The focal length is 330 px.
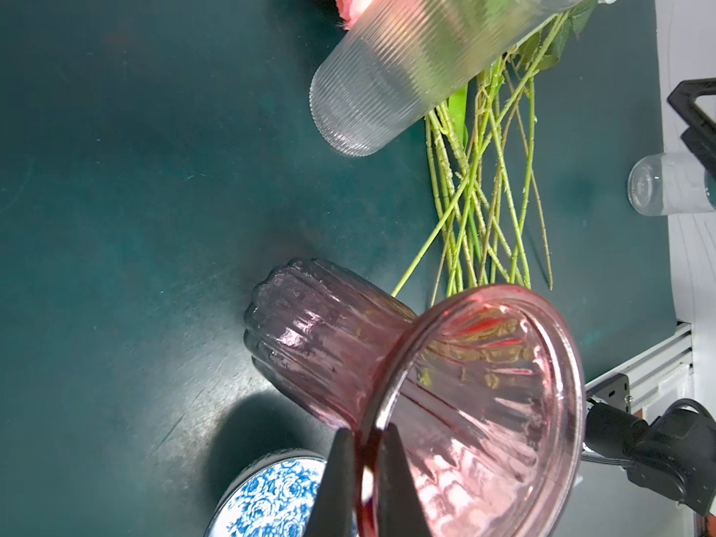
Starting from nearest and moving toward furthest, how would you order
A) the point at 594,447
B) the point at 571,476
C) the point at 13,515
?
the point at 571,476, the point at 13,515, the point at 594,447

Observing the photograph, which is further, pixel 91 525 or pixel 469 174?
pixel 469 174

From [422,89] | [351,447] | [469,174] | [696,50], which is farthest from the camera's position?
[696,50]

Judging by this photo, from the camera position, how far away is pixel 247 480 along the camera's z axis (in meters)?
0.236

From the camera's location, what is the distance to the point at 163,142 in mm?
246

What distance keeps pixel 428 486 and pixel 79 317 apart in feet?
0.828

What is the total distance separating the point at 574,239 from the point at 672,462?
257mm

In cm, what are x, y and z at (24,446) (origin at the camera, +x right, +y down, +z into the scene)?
(-22.8, 11.4, 22.4)

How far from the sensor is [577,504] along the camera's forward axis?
1.557 feet

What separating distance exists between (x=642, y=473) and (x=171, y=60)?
616 millimetres

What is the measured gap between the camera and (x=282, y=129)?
0.919 feet

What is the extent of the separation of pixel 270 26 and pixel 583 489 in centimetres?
67.2

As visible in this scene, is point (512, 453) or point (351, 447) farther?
point (512, 453)

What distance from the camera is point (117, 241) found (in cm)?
23.8

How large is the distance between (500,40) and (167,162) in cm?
23.4

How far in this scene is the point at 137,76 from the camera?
0.237 m

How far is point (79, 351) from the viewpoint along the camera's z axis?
9.20 inches

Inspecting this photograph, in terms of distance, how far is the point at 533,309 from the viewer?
121mm

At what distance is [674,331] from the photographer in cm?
56.6

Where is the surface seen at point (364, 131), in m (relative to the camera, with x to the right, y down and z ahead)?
(0.005, -0.104, 0.265)

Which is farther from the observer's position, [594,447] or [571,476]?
[594,447]

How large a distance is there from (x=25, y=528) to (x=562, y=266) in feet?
1.882

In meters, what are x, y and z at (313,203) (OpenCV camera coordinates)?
(-0.040, -0.055, 0.295)
